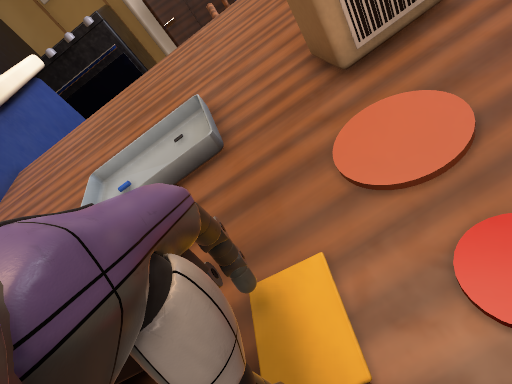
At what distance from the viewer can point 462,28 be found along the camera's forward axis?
0.285 metres

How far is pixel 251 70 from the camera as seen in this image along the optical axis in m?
0.496

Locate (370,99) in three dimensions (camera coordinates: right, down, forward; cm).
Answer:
(10.7, -8.6, 29.1)

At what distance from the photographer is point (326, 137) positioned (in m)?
0.290

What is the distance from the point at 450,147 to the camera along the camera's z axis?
0.674 ft

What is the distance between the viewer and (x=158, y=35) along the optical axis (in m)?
2.688

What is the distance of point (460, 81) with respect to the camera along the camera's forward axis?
0.246m

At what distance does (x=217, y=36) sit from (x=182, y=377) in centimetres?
79.5

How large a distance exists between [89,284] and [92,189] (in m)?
0.473

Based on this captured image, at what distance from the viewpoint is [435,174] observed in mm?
202

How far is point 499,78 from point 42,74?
113.04 inches

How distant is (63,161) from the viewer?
78.1 centimetres

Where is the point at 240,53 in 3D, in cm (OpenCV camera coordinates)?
(-2.9, -25.7, 57.9)

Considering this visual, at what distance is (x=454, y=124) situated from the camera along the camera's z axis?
0.706 ft

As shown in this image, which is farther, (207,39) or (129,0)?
(129,0)

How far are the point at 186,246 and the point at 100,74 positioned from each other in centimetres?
276.9

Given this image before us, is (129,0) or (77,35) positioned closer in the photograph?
(77,35)

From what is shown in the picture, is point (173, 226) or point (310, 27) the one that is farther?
point (310, 27)

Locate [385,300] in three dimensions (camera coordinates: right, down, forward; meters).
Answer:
(0.072, 0.060, 0.173)

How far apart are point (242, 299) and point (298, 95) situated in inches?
9.65

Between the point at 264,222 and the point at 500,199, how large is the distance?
0.518 ft

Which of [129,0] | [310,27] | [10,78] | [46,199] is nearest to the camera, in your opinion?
[310,27]

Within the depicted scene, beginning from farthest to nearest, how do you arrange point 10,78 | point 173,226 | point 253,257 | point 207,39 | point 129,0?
point 129,0
point 10,78
point 207,39
point 253,257
point 173,226
